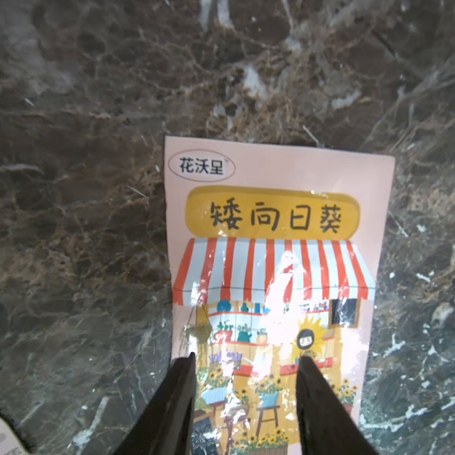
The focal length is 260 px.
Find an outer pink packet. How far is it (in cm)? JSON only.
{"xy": [275, 214], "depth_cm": 12.5}
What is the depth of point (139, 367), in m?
0.127
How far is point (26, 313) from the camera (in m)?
0.115
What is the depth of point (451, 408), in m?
0.166
